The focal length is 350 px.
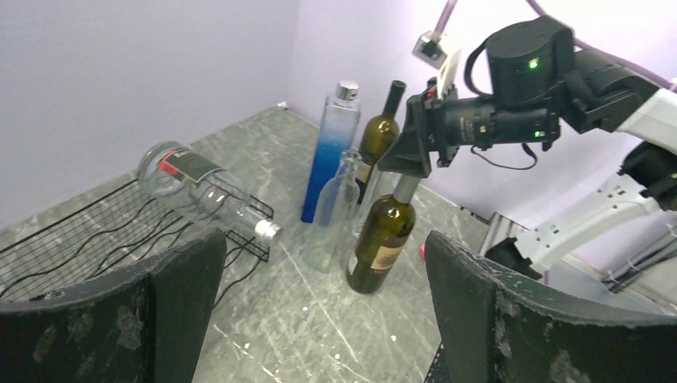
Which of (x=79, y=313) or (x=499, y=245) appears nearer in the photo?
(x=79, y=313)

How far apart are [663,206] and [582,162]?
11.43 inches

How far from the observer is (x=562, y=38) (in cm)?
31.0

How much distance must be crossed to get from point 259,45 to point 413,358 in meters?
0.790

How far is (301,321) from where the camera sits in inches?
22.65

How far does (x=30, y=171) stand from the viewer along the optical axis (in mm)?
572

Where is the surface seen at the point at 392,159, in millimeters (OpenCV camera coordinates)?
(73, -46, 457)

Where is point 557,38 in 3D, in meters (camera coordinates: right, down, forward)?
(0.199, -0.141, 0.309)

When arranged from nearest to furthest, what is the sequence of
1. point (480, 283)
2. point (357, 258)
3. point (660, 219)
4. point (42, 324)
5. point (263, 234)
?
point (42, 324) < point (480, 283) < point (263, 234) < point (357, 258) < point (660, 219)

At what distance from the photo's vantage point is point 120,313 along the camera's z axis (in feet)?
0.247

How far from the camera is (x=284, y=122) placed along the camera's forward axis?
3.299ft

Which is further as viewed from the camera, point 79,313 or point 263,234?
point 263,234

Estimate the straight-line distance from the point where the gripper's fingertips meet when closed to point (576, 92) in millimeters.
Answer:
332

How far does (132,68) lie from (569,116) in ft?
2.278

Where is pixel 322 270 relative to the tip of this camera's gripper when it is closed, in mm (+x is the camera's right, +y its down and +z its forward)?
(-23, 128, 508)

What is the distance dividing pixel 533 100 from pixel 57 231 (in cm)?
74.6

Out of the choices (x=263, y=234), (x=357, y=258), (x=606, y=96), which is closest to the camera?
(x=606, y=96)

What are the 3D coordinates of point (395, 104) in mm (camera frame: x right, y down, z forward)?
(113, -175, 671)

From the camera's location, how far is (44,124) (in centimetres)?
55.3

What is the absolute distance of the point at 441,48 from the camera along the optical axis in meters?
0.379

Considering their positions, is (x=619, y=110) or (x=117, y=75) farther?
(x=117, y=75)

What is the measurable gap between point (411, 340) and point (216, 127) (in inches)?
27.06

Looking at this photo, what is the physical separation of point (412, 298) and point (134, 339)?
0.630m

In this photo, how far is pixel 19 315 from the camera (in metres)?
0.052

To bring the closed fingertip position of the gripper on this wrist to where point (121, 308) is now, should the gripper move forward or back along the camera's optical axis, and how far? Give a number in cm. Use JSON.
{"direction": "back", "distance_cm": 7.4}

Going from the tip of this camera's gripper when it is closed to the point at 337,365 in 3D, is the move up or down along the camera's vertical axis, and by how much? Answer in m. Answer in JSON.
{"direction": "down", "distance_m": 0.250}

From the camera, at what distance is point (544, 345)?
6.5 centimetres
